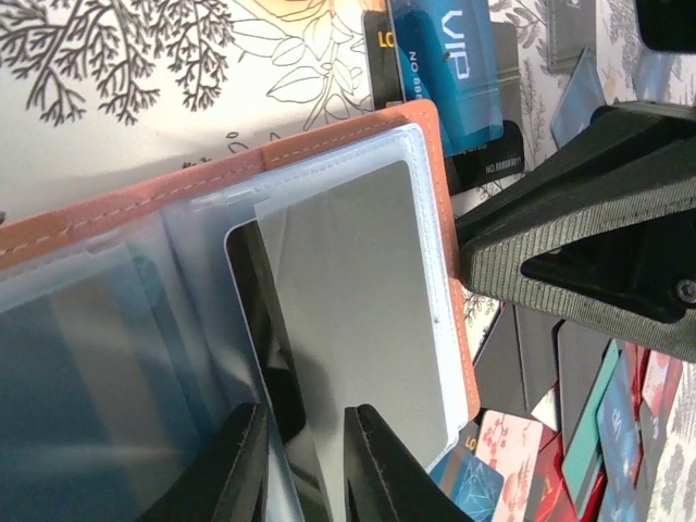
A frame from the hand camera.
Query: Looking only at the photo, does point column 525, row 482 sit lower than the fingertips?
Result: yes
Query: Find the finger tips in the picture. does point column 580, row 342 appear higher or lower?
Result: higher
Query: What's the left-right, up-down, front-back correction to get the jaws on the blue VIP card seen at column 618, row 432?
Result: right by 185mm, down by 138mm, forward by 138mm
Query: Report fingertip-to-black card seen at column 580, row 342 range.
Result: 192mm
